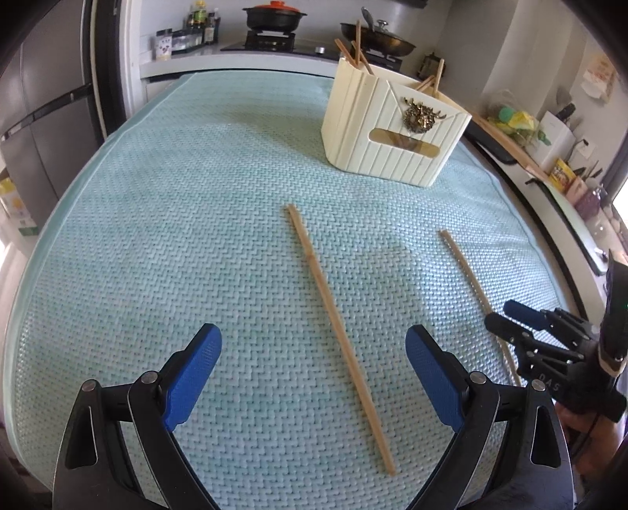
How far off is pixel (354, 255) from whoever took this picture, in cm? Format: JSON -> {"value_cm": 20.7}
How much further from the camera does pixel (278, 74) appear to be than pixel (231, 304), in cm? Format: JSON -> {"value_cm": 36.7}
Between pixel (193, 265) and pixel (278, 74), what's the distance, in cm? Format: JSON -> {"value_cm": 62.9}
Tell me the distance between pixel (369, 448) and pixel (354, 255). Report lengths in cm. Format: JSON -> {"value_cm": 15.3}
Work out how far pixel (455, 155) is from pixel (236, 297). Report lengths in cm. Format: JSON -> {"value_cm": 52.2}
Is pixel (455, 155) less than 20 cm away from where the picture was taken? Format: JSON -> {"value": false}
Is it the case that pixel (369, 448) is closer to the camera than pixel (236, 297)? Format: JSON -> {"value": true}
